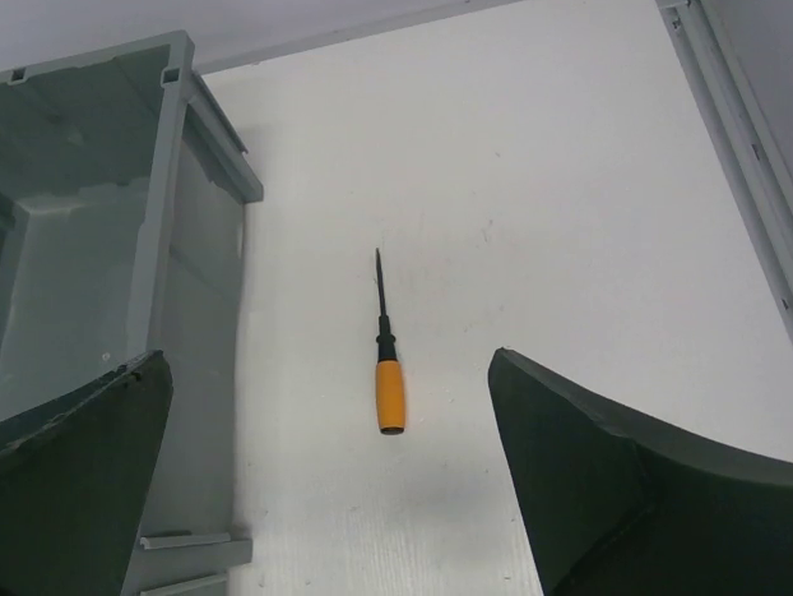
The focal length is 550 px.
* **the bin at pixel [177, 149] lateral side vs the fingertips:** Left
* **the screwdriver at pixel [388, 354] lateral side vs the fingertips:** Right
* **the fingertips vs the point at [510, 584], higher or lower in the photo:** Higher
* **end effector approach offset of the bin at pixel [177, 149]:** 23 cm
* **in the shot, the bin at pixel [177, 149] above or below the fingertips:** Above
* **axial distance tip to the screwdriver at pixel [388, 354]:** 16 cm
